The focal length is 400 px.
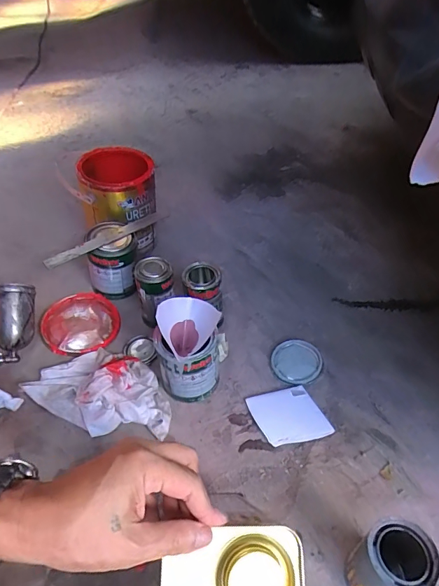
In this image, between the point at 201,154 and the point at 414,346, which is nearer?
the point at 414,346

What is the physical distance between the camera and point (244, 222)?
3.403 feet

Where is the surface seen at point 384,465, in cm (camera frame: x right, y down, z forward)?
(25.4, 26.6, 60.8)

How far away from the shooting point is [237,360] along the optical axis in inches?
29.63

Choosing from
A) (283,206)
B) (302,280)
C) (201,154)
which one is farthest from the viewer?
(201,154)

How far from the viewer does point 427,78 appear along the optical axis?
50.1 cm

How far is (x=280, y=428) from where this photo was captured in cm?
64.9

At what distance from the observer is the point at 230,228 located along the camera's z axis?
3.371ft

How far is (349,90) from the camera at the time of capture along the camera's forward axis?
1.540 metres

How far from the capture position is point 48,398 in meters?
0.669

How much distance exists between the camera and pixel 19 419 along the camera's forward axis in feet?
2.192

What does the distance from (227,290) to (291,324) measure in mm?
167

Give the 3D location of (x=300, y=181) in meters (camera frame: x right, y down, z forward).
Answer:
(0.227, -0.314, 1.123)

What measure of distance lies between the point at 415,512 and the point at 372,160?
0.874 meters

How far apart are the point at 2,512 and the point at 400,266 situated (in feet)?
2.902

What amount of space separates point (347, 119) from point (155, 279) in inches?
41.76

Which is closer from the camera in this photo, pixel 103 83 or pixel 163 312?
pixel 163 312

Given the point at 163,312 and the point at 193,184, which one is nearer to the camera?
the point at 163,312

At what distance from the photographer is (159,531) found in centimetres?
27.2

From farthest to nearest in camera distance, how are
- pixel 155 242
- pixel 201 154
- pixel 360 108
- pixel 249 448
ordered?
pixel 360 108 > pixel 201 154 > pixel 155 242 > pixel 249 448

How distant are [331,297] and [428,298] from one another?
0.680ft

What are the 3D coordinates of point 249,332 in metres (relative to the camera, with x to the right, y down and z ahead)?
(0.060, 0.080, 0.793)

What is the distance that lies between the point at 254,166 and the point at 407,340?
0.676 meters
